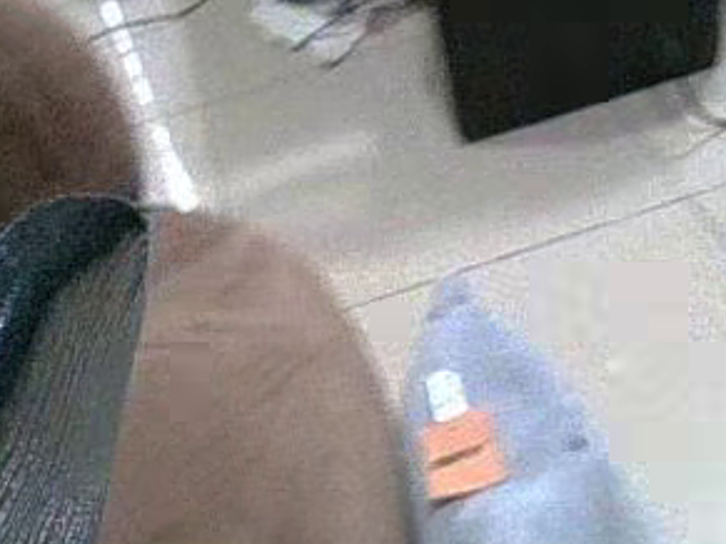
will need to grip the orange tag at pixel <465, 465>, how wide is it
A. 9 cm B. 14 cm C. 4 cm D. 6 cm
C
